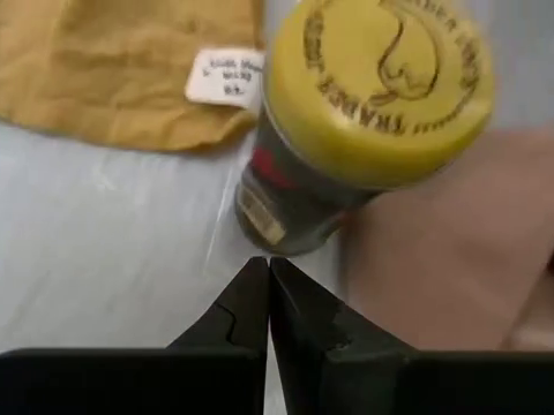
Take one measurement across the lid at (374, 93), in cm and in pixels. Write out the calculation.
True size ~ 4.7 cm
Opposite edges: (266, 93), (493, 93)
Apparent size = 493 - 266 = 227 px
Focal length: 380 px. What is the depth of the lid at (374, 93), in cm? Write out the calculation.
Distance from the camera = focal length * true size / apparent size = 380 * 4.7 / 227 = 7.9 cm
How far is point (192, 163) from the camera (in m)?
0.183
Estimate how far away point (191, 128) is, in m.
0.181
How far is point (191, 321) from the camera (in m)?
0.163
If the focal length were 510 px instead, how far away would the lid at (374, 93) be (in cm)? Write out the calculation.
Distance from the camera = focal length * true size / apparent size = 510 * 4.7 / 227 = 10.6 cm
